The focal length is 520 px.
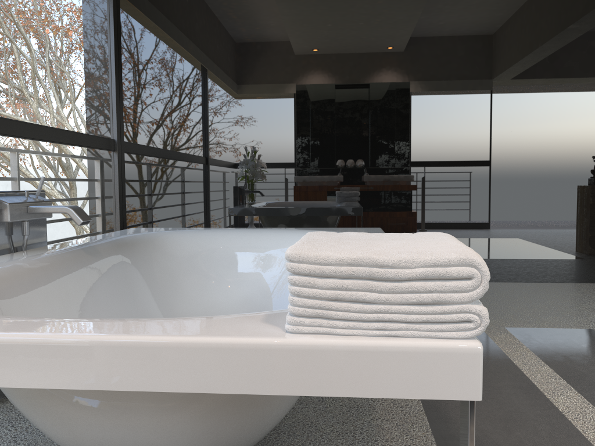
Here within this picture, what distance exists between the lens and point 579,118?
3.66 meters

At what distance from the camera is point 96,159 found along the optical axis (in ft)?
23.0

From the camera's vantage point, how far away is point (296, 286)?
2.56 ft

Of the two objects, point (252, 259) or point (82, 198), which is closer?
point (252, 259)

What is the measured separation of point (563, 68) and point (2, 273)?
12.1 ft

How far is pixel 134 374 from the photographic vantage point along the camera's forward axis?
2.54ft

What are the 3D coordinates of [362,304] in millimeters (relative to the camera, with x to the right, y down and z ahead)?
(97, 129, 769)

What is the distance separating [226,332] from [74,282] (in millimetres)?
1181

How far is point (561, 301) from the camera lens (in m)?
3.16

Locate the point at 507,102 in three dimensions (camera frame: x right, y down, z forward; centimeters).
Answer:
(151, -83, 370)

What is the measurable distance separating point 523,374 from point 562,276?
2.07 m

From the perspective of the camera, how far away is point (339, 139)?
3.82 meters

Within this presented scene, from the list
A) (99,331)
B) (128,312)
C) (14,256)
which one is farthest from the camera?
(128,312)

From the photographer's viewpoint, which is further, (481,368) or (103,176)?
(103,176)

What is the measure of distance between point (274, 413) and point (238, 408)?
138 millimetres

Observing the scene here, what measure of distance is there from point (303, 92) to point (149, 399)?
3107mm

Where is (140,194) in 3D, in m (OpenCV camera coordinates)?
(-1.21, -0.18, 3.98)

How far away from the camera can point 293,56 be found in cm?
381

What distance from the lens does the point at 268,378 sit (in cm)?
76

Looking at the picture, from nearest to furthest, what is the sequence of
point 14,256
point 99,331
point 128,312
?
point 99,331 < point 14,256 < point 128,312

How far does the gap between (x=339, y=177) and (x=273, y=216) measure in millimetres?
575

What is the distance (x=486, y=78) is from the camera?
3.70 metres

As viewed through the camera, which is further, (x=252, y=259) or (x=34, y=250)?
(x=252, y=259)
